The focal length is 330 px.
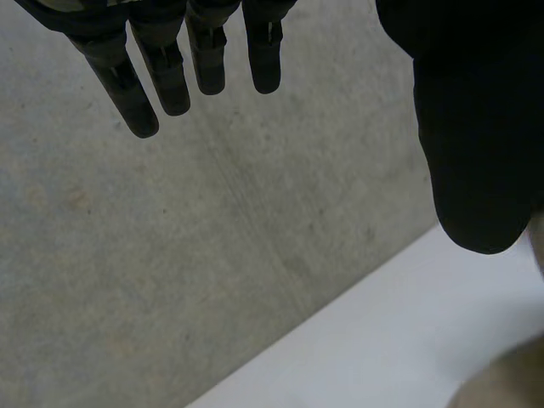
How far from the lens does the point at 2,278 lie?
51.7cm

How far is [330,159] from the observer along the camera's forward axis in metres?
0.710

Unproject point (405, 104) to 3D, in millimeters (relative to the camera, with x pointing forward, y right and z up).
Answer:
(787, 313, 242)

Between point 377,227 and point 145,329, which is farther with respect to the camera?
point 377,227

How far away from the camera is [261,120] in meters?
0.673

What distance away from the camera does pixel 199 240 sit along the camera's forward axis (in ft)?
2.008

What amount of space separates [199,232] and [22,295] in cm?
29.1

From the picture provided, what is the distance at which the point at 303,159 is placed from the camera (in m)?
0.691

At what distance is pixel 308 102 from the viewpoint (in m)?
0.709

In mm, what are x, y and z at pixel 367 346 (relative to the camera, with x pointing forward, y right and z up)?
(467, 133, -196)

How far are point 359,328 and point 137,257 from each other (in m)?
0.389

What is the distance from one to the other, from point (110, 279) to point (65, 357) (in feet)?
0.446

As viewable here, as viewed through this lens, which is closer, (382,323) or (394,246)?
(382,323)

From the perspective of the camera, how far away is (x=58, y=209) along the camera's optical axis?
1.801 ft

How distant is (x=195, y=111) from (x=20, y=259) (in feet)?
1.259

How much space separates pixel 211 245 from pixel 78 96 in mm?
349

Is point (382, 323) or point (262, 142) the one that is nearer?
point (382, 323)

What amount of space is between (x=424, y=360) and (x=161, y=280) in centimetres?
42.5

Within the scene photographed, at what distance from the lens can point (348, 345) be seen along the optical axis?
496mm

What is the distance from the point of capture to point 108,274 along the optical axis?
56.1 cm

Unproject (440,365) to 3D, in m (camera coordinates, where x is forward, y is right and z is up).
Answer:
(0.362, 0.184, -0.174)
